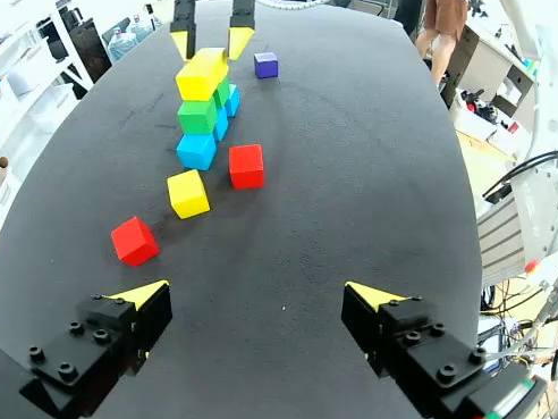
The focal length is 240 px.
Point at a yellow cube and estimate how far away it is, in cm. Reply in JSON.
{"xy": [188, 198], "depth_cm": 20.7}
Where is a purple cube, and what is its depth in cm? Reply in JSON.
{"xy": [265, 61], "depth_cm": 30.5}
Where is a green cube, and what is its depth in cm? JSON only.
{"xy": [197, 116], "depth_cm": 21.6}
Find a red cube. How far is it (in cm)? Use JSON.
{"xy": [135, 244], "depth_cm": 18.8}
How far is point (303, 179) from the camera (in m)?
0.241
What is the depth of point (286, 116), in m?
0.287
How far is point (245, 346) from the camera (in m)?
0.169
